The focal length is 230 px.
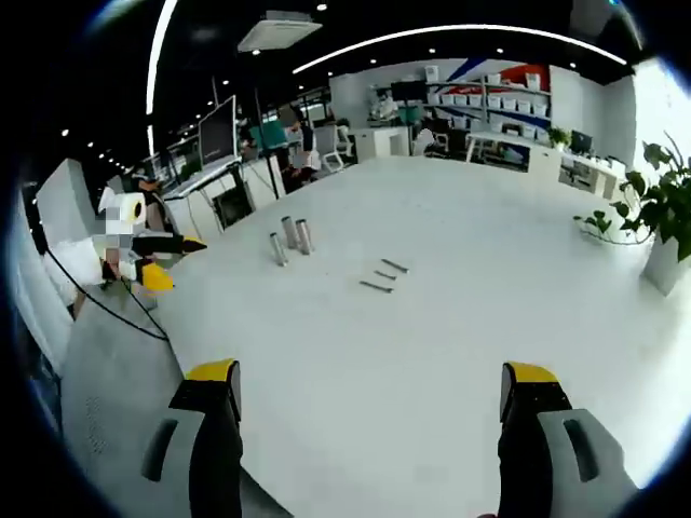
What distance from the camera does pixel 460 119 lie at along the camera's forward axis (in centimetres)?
398.4

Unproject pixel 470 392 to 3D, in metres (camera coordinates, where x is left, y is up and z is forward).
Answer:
(-0.109, -0.125, 0.181)

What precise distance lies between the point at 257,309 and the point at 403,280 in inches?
8.68

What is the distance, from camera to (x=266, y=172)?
6.309 feet

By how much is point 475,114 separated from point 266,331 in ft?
17.974

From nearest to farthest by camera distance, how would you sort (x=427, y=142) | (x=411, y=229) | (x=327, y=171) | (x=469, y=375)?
(x=469, y=375)
(x=411, y=229)
(x=327, y=171)
(x=427, y=142)

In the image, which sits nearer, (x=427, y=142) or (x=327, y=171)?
(x=327, y=171)

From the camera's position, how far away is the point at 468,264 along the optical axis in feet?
1.103

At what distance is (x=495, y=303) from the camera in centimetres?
26.4

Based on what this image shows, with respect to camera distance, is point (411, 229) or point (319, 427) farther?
point (411, 229)

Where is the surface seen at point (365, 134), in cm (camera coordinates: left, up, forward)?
(-10.0, 201.3, 313.7)

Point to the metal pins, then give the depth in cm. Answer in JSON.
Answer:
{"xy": [292, 241], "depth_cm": 43.5}

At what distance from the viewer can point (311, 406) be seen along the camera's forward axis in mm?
194

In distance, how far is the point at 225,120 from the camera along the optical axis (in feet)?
1.975

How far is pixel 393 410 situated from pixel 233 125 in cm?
86.1

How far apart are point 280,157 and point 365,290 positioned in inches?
97.26

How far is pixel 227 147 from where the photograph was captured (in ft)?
2.114

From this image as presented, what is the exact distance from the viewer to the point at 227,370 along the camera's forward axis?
0.206 feet
